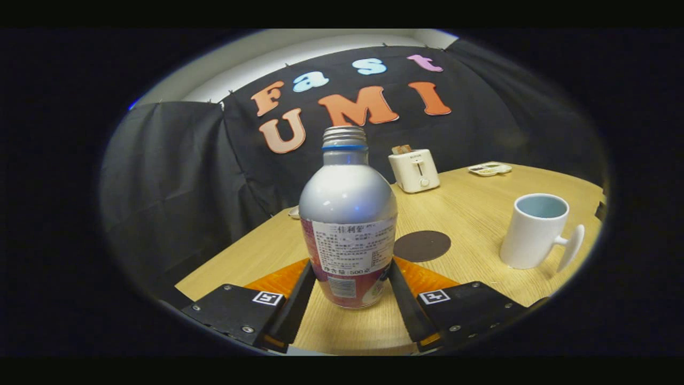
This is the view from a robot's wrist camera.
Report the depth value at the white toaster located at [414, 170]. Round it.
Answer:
48 centimetres.
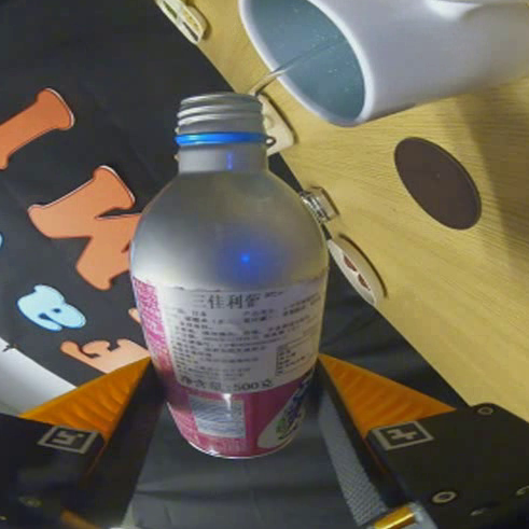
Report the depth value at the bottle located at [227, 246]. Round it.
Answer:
9 centimetres.
